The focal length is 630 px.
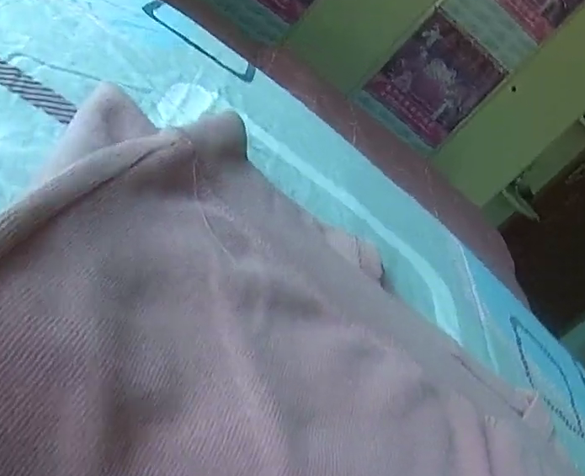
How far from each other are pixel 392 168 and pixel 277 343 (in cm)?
145.8

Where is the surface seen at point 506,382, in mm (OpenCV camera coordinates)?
(157, 95, 428)

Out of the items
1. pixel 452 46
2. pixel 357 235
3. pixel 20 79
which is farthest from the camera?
pixel 452 46

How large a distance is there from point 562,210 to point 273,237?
10.663ft

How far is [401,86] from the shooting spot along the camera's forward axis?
249.2cm

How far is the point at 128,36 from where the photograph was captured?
41.0 cm

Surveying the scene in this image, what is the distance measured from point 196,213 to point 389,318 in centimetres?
13.4

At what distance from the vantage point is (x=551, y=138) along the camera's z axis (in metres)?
2.552

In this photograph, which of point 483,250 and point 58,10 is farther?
point 483,250

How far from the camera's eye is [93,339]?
0.173m

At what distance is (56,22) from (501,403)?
37.1cm

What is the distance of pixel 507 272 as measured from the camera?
1763 millimetres

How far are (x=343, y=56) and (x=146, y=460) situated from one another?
2.429 meters

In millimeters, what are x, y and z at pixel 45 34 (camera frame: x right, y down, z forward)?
(-135, -124, 333)

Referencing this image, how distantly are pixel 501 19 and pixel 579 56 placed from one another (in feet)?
1.204

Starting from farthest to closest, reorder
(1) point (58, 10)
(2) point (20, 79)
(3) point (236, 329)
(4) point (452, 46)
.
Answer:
(4) point (452, 46)
(1) point (58, 10)
(2) point (20, 79)
(3) point (236, 329)

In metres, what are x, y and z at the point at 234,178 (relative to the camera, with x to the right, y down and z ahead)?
(-0.029, -0.030, 0.317)

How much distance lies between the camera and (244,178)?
1.070ft

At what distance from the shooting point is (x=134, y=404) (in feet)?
0.572

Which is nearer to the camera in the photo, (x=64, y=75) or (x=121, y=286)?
(x=121, y=286)

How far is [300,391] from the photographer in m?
0.239

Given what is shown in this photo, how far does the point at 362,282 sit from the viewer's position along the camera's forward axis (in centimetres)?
35.6
